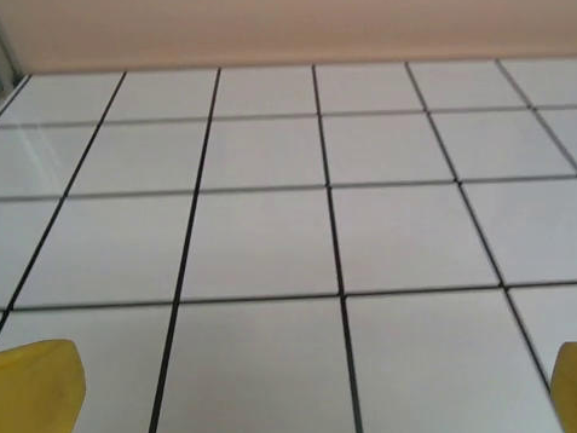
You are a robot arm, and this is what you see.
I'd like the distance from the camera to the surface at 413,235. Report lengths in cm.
32.3 cm

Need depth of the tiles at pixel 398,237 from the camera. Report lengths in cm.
32.2 cm

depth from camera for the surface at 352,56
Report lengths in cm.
53.6 cm

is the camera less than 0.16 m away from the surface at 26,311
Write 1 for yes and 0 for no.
0

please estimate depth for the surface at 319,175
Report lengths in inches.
14.7 in

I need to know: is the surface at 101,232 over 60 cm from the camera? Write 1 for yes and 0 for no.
0

